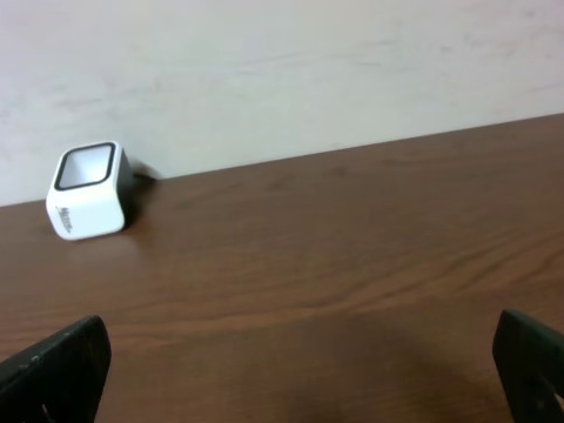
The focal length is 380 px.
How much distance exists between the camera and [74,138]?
587mm

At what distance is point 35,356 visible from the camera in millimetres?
74

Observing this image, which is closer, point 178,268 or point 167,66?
point 178,268

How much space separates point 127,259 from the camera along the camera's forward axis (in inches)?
17.77

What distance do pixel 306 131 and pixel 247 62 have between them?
0.451 ft

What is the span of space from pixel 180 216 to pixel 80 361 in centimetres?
44.7

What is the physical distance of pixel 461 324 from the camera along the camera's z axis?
29.7 cm

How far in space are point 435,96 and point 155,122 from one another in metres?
0.441

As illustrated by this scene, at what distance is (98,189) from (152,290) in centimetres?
16.2

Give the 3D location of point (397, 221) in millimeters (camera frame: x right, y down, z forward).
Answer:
(133, 11, 432)

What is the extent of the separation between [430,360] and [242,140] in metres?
0.438

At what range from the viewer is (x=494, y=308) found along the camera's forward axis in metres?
0.305

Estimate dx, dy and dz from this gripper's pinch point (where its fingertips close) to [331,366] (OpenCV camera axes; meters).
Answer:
(0.034, 0.082, 0.190)

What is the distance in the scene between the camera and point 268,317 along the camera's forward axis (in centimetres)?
33.6

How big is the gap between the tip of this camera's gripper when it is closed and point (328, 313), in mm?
245

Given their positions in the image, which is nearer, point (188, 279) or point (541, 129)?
point (188, 279)

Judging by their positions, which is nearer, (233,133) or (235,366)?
(235,366)

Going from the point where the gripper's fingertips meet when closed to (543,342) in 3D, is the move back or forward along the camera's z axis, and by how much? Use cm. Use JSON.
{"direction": "back", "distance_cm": 2.0}

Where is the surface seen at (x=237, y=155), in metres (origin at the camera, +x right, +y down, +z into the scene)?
(-0.071, -0.091, 0.624)

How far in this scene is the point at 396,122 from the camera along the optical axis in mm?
618

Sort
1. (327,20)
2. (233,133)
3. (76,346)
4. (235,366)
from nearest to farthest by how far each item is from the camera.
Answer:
1. (76,346)
2. (235,366)
3. (327,20)
4. (233,133)

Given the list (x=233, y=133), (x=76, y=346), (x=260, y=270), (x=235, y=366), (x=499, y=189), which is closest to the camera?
(x=76, y=346)

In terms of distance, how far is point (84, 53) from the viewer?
1.736 feet

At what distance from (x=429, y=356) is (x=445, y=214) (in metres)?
0.200

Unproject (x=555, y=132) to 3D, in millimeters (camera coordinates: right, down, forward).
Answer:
(424, -123, 570)

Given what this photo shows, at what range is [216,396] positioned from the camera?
279 millimetres

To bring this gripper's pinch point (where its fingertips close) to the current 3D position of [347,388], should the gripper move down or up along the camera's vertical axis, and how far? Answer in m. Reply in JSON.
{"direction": "down", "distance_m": 0.090}
